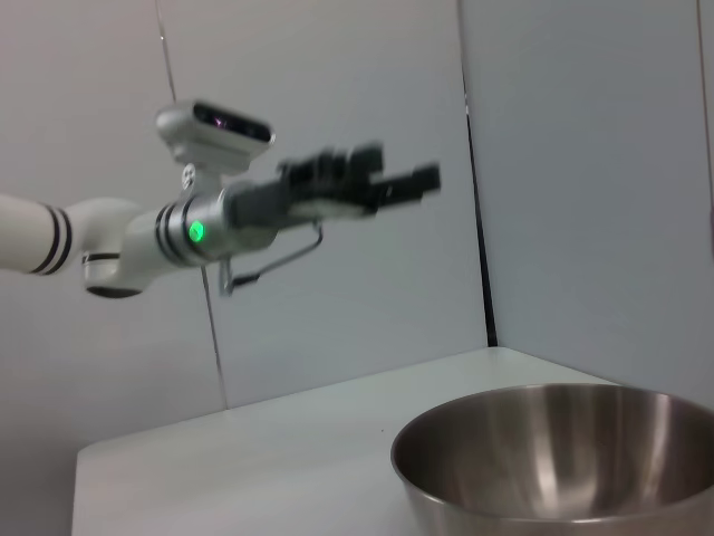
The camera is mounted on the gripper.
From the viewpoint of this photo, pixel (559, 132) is 82 cm away.
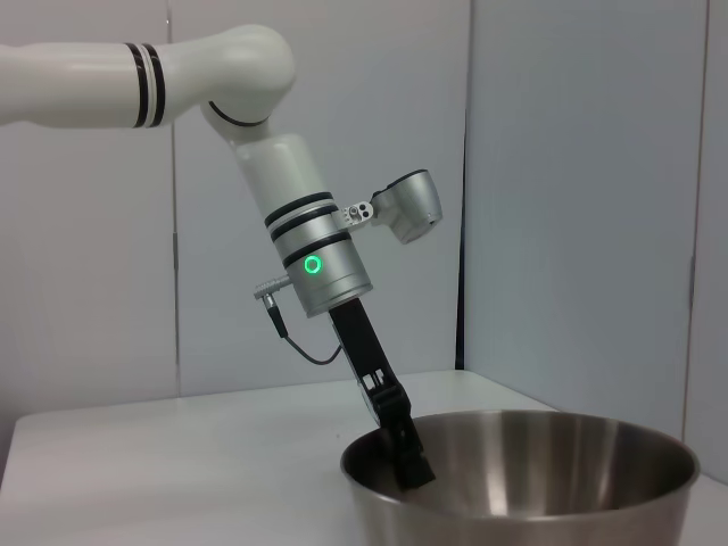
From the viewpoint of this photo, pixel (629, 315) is 73 cm away.
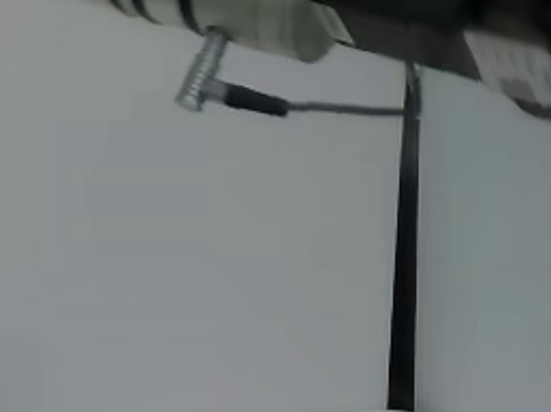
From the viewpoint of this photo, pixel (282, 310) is 101 cm away.
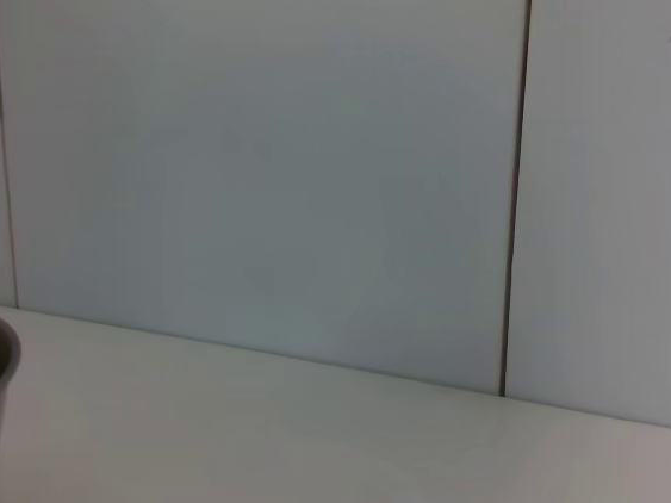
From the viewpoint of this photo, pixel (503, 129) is 41 cm away.
